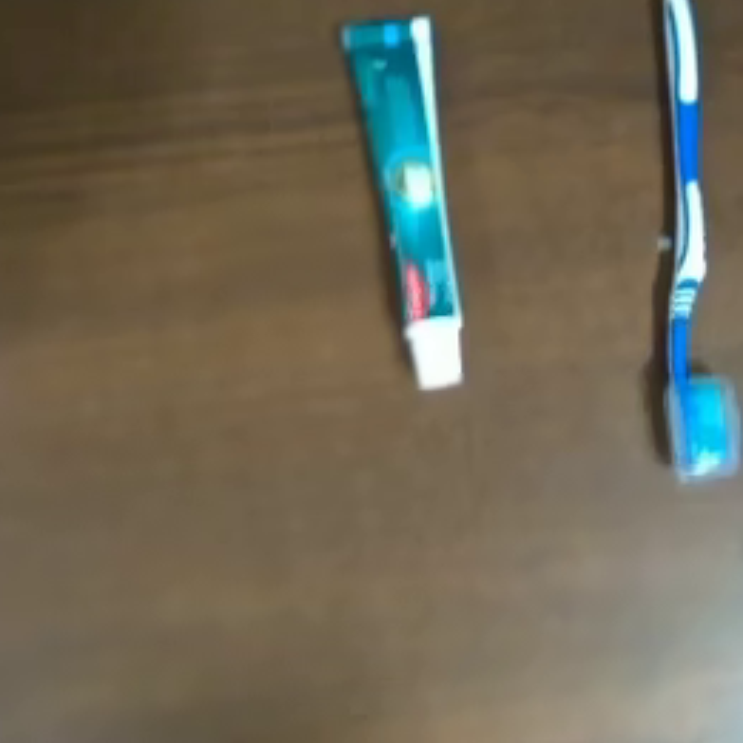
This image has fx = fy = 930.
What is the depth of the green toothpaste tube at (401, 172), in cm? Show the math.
Physical size ~ 14.6 cm
Opposite edges: (385, 22), (424, 387)
Size in the image = sqrt((424 - 385)**2 + (387 - 22)**2) = 367 px
Depth = focal length * physical size / size in the image = 930 * 14.6 / 367 = 37.0 cm
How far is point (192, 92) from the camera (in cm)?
38.0
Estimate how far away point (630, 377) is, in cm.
35.7
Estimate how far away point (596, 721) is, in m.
0.35
